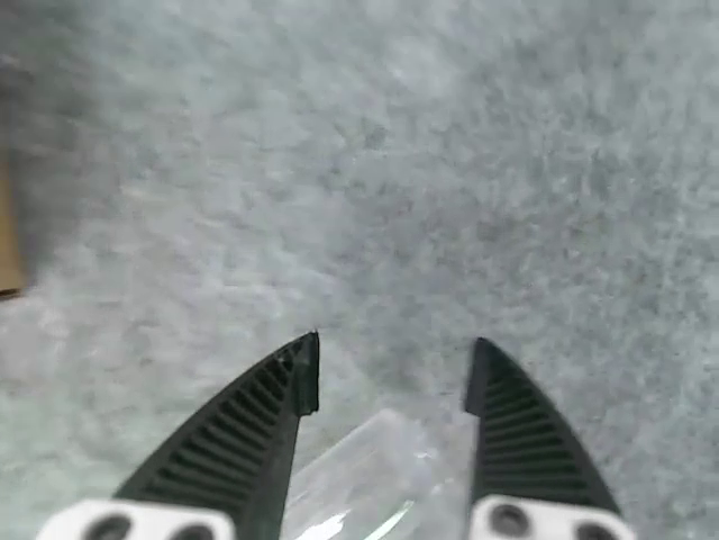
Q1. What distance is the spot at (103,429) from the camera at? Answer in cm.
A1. The depth is 14.7 cm.

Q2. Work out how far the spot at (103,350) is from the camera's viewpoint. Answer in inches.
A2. Roughly 5.8 in from the viewpoint.

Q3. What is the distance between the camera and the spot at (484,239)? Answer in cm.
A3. It's roughly 14.7 cm from the lens.

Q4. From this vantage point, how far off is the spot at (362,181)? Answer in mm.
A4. Estimated at 146 mm.

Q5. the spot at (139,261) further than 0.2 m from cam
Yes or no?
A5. No

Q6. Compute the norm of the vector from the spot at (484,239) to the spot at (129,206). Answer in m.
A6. I get 0.102 m.

